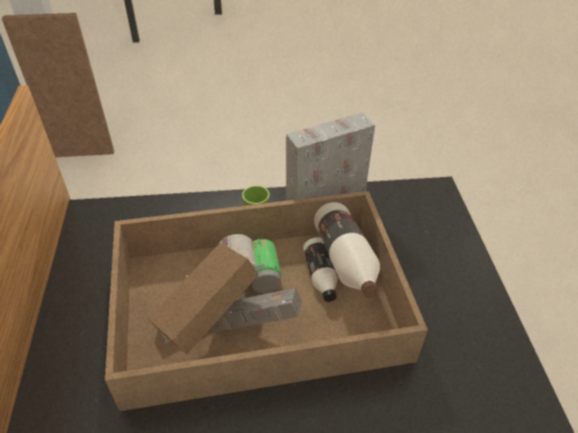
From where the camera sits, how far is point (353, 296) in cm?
123.8

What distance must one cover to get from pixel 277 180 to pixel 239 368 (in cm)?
194.1

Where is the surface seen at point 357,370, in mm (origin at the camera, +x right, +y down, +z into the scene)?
(138, 313, 1102)

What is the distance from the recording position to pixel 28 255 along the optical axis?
3.828 ft

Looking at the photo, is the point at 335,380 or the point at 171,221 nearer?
the point at 335,380

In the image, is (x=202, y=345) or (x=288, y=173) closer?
(x=202, y=345)

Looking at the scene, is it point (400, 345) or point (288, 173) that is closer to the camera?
point (400, 345)

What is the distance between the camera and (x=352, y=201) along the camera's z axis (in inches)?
51.76

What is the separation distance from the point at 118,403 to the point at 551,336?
184.8 centimetres

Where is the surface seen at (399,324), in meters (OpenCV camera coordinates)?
(0.238, 0.232, 1.165)

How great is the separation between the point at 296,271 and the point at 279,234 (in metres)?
0.12

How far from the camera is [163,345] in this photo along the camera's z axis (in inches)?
44.97

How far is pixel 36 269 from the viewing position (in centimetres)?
120.6

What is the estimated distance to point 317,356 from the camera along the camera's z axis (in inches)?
40.76

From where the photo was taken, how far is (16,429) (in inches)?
40.02

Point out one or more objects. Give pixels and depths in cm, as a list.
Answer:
- box [203,297]: 103.4 cm

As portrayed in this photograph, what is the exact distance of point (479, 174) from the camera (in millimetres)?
2947

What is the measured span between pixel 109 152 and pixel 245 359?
2313 millimetres
